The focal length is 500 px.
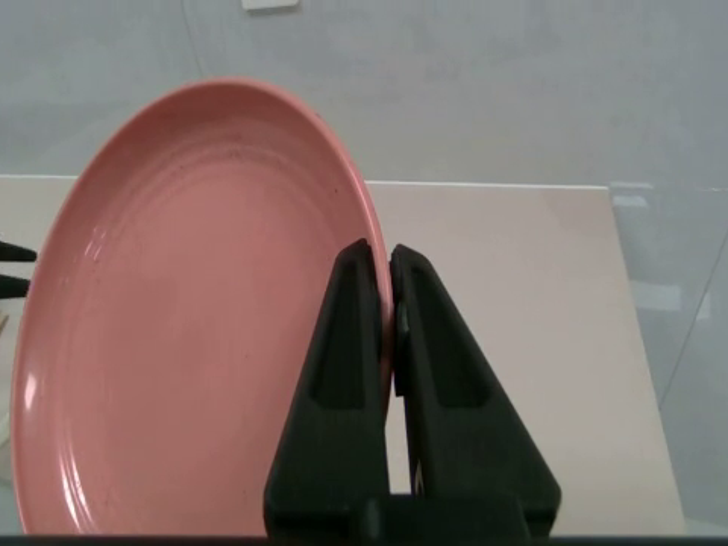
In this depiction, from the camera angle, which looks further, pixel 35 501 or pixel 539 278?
pixel 539 278

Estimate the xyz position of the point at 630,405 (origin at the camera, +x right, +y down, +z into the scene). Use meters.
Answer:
(0.220, 0.110, 0.417)

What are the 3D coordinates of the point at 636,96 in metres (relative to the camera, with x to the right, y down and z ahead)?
(0.353, -0.230, 0.654)

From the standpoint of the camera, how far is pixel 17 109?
98.9cm

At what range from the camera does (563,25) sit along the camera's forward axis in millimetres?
626

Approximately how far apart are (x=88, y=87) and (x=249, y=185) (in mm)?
930

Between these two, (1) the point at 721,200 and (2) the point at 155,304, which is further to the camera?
(1) the point at 721,200

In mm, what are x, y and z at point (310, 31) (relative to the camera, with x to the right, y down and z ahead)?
(-80, -353, 721)

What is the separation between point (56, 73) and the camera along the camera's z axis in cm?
90.2

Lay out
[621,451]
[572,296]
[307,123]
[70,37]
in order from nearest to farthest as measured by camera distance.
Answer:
1. [307,123]
2. [621,451]
3. [572,296]
4. [70,37]

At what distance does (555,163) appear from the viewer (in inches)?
29.18

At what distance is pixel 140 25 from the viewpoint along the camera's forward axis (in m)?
0.79

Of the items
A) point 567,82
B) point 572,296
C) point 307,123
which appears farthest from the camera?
point 567,82

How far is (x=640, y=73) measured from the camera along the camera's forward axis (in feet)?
2.09

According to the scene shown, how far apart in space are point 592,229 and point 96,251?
58.7 centimetres

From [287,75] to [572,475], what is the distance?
0.67 meters

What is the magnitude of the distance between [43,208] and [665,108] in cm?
101.2

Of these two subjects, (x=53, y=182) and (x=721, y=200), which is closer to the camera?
(x=721, y=200)

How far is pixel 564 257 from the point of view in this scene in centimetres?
59.1

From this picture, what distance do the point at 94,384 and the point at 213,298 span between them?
0.213 ft

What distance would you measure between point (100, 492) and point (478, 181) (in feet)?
2.33

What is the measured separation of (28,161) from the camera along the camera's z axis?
1.08 meters

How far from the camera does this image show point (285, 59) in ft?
2.50
